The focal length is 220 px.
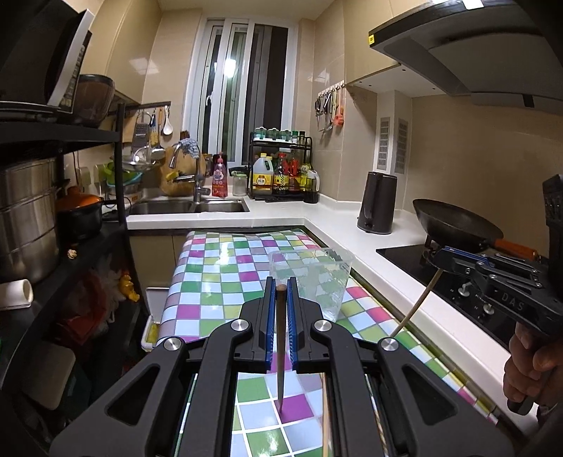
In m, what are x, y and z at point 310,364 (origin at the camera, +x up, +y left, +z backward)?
(-0.048, -0.010, -0.065)

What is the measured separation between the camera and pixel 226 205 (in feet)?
4.22

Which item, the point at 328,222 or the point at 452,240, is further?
the point at 328,222

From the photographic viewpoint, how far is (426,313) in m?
0.35

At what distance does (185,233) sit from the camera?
860mm

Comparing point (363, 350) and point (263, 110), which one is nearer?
point (363, 350)

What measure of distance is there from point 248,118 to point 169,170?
26.75 inches

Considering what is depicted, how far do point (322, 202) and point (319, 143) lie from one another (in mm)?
378

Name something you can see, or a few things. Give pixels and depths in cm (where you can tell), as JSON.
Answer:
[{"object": "clear plastic container", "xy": [311, 277]}, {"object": "checkered bench", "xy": [210, 281], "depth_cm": 52.7}, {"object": "chopstick", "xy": [280, 347]}]

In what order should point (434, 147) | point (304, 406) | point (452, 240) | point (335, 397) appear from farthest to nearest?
point (434, 147) → point (452, 240) → point (304, 406) → point (335, 397)

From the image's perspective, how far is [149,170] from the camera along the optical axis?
3.797 feet

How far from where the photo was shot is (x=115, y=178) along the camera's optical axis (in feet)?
2.17

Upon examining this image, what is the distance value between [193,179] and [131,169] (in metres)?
0.39

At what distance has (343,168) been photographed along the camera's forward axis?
1.08m

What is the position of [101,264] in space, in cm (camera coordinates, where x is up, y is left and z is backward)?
(-16.0, 81.4, -71.7)

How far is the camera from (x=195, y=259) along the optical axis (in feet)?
2.05

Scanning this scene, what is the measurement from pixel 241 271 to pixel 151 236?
516 mm

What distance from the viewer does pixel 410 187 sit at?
40.62 inches
